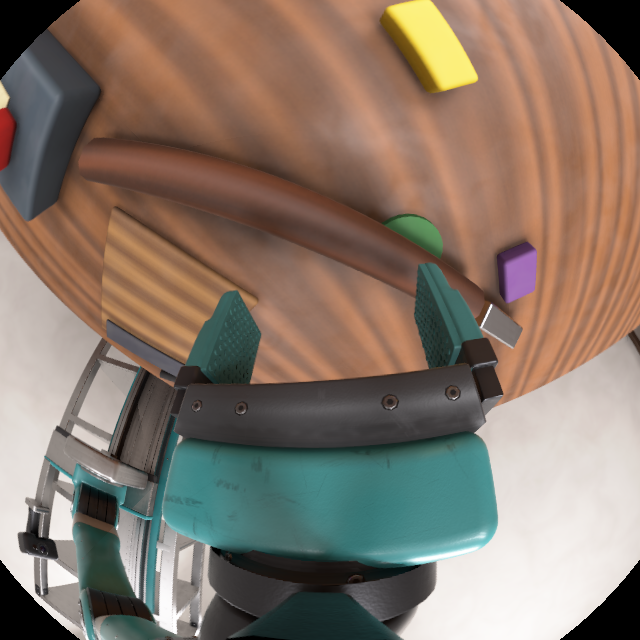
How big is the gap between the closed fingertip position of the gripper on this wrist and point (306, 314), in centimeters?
10.6

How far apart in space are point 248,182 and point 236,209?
0.056 feet

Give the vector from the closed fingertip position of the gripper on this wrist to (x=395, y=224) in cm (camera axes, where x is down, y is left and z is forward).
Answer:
(-5.9, -4.9, 2.6)

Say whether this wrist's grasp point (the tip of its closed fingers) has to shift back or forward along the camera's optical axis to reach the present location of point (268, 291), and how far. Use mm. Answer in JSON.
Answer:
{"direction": "forward", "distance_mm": 84}

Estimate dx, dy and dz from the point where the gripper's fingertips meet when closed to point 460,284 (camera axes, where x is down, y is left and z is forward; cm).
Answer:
(-1.7, -9.8, 2.4)

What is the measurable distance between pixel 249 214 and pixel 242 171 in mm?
27

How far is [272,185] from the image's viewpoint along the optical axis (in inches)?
4.66

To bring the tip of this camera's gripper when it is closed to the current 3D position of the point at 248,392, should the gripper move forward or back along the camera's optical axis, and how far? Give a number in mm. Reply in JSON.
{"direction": "back", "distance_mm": 60}

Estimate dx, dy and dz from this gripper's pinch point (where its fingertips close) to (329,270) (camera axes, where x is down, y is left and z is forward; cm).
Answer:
(-3.2, -0.3, 6.6)

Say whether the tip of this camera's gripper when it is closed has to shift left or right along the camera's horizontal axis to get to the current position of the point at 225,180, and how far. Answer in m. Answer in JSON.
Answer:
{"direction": "left", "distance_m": 0.058}

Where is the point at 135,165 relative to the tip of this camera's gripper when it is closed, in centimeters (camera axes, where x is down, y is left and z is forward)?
(-8.5, 11.8, -3.6)

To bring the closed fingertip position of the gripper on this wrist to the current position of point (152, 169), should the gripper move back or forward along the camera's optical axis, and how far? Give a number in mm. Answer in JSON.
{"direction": "back", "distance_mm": 32}

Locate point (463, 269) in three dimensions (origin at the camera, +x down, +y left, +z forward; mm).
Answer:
(-45, -128, 186)

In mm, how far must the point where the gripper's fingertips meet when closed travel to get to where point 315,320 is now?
111

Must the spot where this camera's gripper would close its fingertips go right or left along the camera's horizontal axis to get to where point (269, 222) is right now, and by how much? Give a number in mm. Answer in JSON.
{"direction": "left", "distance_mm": 34}

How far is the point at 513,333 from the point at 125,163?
14.53 inches

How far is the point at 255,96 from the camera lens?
3.89 inches

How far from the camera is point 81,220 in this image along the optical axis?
0.145 metres

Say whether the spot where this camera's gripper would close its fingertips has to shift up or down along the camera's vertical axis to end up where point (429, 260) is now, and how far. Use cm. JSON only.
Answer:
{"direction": "up", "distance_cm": 3.1}

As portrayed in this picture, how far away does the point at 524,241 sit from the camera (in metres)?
0.156
